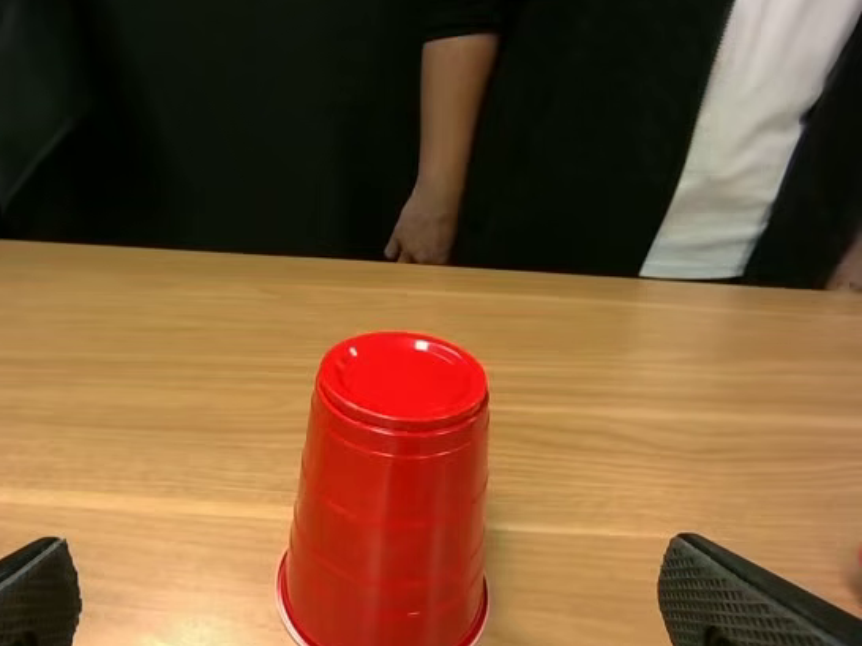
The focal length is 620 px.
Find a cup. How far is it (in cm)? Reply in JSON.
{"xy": [379, 582], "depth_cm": 22.4}
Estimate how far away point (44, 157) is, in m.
0.687
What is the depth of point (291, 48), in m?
0.642
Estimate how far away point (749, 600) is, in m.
0.067
